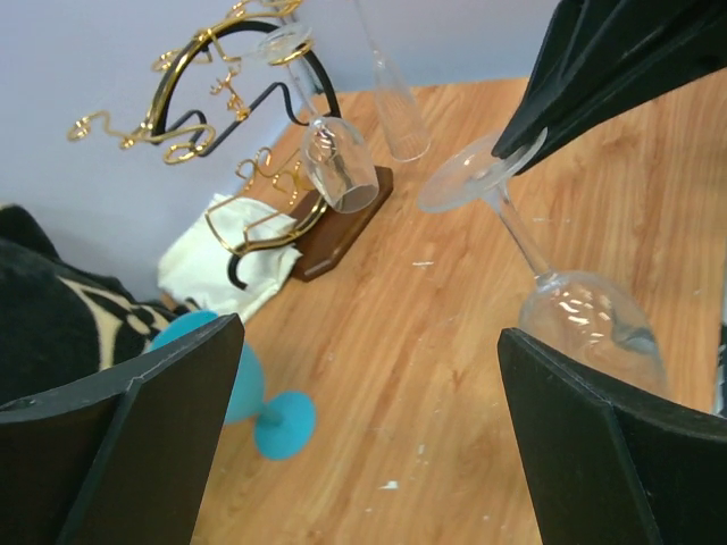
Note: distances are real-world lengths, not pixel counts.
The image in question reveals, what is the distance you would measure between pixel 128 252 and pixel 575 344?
2.209 feet

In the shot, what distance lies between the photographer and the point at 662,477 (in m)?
0.07

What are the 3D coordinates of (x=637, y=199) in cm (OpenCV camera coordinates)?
(29.3, -8.5, 48.2)

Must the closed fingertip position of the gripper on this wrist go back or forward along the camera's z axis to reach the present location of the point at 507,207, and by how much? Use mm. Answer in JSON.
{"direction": "forward", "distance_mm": 68}

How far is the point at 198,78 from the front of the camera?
743 mm

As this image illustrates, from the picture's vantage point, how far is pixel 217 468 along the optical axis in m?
0.47

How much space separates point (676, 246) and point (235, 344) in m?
0.45

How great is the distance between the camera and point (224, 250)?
67.6cm

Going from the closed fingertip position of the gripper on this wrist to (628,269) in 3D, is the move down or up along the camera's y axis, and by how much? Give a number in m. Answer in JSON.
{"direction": "up", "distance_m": 0.025}

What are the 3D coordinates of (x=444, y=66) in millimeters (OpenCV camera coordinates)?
(135, -383, 804)

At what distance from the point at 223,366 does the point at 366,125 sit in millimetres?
710

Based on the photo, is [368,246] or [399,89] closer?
[399,89]

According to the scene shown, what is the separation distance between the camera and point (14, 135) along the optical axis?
0.55 meters

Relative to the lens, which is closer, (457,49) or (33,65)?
(33,65)

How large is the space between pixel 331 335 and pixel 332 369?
4.6cm

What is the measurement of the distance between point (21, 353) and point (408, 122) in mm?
465

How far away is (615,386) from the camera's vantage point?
0.310 ft

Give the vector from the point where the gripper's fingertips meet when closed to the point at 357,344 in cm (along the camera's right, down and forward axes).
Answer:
(-1.4, 5.9, 35.5)

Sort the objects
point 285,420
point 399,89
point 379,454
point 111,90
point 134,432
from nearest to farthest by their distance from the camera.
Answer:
point 134,432
point 379,454
point 285,420
point 399,89
point 111,90

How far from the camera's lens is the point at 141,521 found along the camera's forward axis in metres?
0.09

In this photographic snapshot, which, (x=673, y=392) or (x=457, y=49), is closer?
(x=673, y=392)

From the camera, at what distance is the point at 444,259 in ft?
1.74

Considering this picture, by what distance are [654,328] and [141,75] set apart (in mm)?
747

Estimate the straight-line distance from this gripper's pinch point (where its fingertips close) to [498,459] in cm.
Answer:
28.9

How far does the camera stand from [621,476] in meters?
0.07

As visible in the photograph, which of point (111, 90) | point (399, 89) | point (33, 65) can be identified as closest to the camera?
point (399, 89)

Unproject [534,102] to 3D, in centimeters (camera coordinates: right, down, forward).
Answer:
(7.2, -7.7, 19.5)
